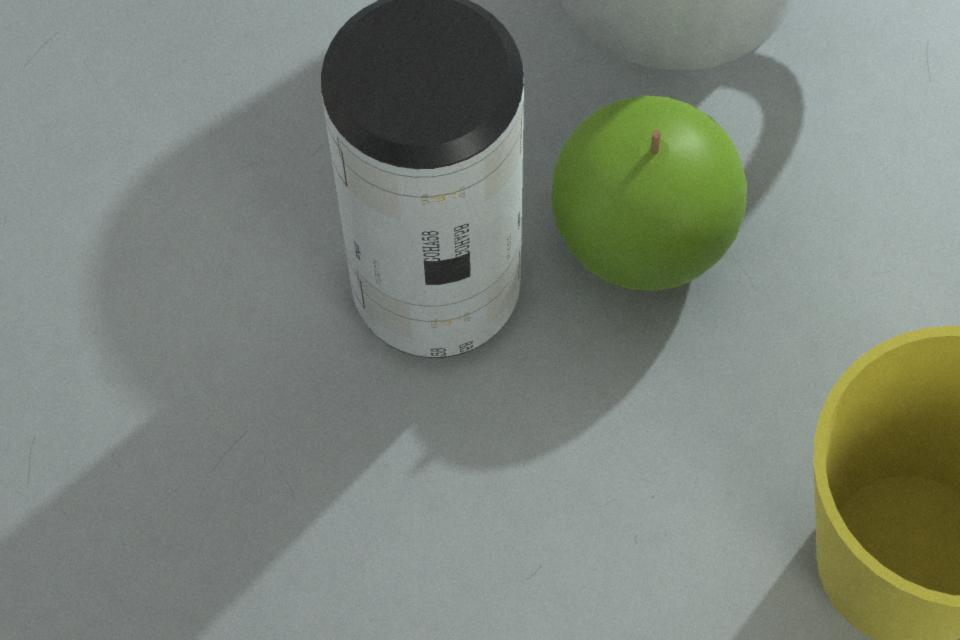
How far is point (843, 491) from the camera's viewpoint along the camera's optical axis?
636 mm

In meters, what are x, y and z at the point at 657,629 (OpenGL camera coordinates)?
(0.052, -0.091, -0.635)

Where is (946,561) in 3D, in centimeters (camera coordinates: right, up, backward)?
(13.8, -7.2, -63.8)

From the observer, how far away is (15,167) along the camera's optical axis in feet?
2.294

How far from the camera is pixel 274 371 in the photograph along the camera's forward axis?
2.196 feet

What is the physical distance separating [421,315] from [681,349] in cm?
8.8

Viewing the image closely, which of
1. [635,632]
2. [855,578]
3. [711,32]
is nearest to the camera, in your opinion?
[855,578]

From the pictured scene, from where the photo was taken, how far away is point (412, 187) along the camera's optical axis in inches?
22.10

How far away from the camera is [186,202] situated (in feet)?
2.275

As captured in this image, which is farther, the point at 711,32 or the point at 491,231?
the point at 711,32

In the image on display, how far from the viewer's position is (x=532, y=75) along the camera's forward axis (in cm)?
71.1

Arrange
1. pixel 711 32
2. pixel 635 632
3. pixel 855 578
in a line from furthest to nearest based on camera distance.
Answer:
pixel 711 32 → pixel 635 632 → pixel 855 578

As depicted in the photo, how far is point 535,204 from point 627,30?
0.064 m

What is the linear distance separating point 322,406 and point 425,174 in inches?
5.19

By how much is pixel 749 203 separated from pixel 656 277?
6.0cm

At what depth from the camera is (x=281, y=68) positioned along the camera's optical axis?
28.08 inches

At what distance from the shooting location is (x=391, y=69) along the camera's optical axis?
55.8cm

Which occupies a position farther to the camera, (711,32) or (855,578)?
(711,32)

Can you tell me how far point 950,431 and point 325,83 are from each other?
0.688 ft

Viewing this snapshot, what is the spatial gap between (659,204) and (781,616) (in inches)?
5.00

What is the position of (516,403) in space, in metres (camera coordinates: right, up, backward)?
(0.011, -0.026, -0.664)

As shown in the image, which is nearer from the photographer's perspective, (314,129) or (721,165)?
(721,165)

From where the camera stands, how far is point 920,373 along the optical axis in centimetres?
59.7
